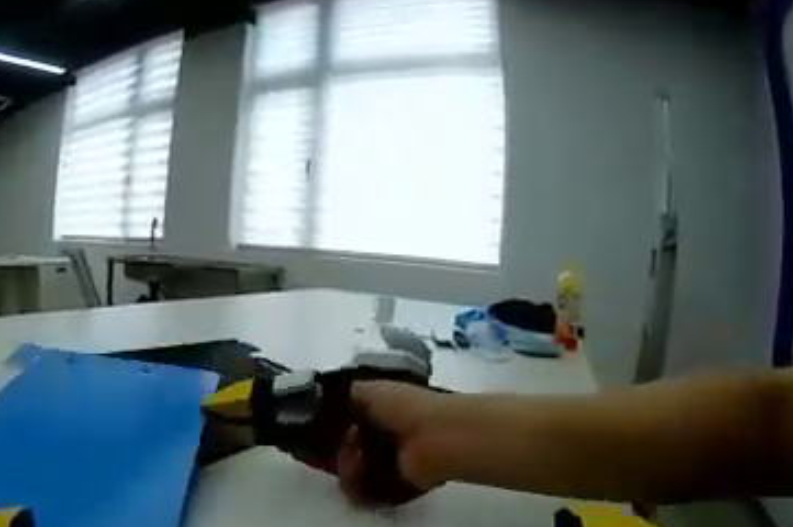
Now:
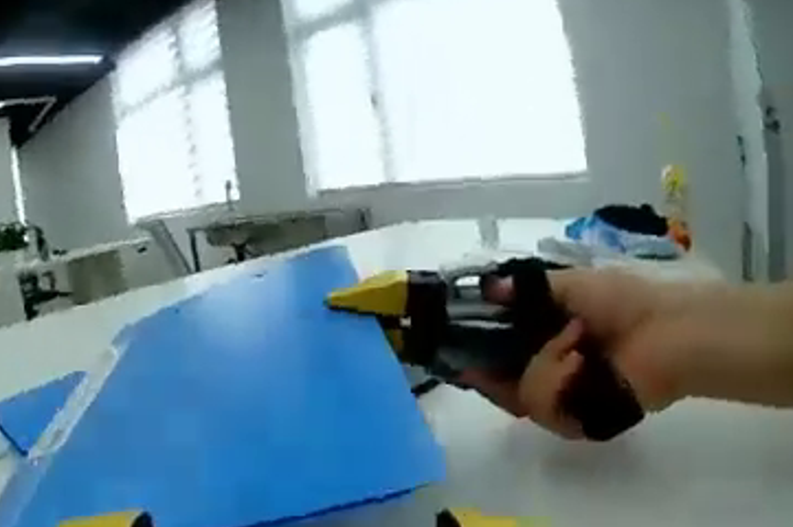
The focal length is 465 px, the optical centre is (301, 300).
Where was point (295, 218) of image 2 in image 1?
[211, 267]
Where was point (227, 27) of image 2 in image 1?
[187, 68]
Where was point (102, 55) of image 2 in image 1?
[65, 68]
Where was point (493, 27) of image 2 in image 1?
[436, 115]
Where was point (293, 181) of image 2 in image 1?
[216, 230]
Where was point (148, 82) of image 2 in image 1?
[101, 105]
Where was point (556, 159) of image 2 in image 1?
[471, 250]
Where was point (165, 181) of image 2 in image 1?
[96, 206]
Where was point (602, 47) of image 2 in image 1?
[537, 149]
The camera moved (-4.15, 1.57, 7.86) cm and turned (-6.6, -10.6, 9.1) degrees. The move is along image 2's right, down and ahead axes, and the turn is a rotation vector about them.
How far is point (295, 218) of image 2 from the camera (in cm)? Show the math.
In image 1: (211, 267)
Lens distortion: small
With the camera's turn undone = (211, 267) rotated by (6.6, 10.6, -9.1) degrees = (289, 222)
Parallax in x = 289 - 295 = -6 px, too small to triangulate
Depth by eye ≈ 278.7 cm
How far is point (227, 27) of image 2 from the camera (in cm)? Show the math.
In image 1: (187, 68)
Lens distortion: too large to triangulate
Depth by eye ≈ 309.5 cm
